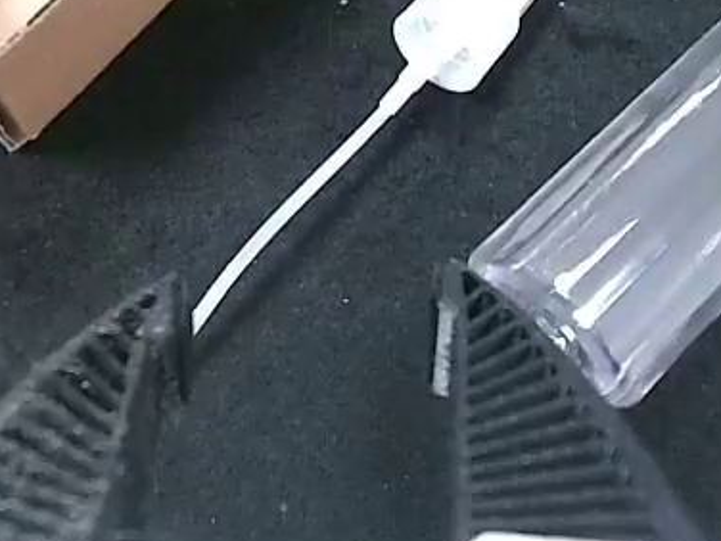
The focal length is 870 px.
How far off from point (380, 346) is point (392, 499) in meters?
0.032

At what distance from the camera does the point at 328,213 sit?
0.636 feet

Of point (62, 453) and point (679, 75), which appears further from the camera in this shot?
point (679, 75)

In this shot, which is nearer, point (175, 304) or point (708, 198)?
point (175, 304)

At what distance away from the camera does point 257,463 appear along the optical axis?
0.609 ft

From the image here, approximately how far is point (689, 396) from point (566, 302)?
5.2cm

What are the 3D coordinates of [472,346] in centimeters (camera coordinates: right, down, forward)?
(1.5, 1.0, 12.1)

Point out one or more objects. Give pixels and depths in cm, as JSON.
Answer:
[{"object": "topless bottle", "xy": [691, 202], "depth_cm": 18.0}]

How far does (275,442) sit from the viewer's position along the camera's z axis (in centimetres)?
18.7

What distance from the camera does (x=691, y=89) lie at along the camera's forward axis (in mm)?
197

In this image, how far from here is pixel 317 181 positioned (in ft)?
0.638

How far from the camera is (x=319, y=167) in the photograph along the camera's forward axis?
0.195 meters

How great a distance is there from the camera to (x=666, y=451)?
0.199 m

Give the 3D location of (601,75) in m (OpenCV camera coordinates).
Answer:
(0.056, -0.046, 0.207)

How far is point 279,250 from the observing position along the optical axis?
191 millimetres

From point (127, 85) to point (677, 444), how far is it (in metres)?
0.145

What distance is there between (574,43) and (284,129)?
2.84 inches

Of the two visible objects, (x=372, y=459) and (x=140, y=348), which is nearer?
(x=140, y=348)
